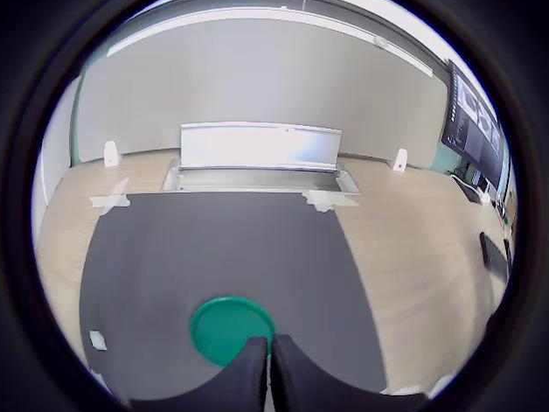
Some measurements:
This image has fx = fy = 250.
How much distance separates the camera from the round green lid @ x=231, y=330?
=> Roughly 21.8 centimeters.
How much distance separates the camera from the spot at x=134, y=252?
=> Roughly 26.9 centimeters.
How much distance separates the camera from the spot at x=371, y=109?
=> Roughly 44.7 centimeters.
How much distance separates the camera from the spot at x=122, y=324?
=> Roughly 18.3 centimeters.
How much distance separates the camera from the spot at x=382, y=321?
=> Roughly 24.1 centimeters.
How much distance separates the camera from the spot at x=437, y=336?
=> Roughly 20.6 centimeters.
